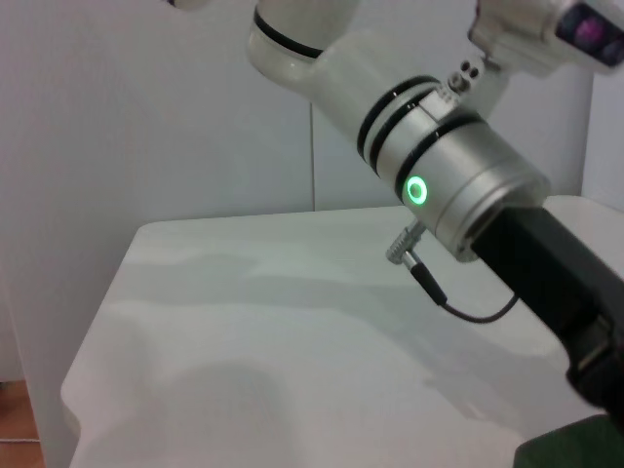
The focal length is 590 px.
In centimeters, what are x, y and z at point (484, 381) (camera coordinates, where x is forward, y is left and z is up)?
(40.6, -11.3, -10.0)

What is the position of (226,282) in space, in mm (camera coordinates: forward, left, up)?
(558, 87, -44)

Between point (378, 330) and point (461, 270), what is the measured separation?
0.511ft

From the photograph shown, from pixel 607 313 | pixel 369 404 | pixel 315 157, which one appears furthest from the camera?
pixel 315 157

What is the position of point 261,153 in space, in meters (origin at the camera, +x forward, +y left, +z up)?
(0.736, 0.071, 0.103)

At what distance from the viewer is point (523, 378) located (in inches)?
16.08

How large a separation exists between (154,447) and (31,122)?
0.47 metres

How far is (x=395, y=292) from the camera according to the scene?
541 millimetres

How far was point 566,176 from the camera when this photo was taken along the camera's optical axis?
2.665 feet

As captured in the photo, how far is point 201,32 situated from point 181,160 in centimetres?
14.9

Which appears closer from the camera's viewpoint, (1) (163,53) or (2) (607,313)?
(2) (607,313)

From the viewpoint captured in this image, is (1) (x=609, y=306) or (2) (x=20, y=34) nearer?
(1) (x=609, y=306)

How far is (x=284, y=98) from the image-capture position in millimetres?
720

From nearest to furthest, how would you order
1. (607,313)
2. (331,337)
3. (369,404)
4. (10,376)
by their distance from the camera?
(607,313), (369,404), (331,337), (10,376)

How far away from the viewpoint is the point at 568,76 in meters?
0.76

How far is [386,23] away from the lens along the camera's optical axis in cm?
71.2

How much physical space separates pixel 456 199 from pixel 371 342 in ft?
0.61

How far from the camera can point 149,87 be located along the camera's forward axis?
683 millimetres

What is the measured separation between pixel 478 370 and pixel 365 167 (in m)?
0.40

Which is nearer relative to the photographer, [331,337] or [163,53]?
[331,337]

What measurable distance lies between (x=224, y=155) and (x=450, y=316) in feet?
1.19

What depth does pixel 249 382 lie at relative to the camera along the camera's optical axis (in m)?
0.40

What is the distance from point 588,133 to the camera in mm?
782
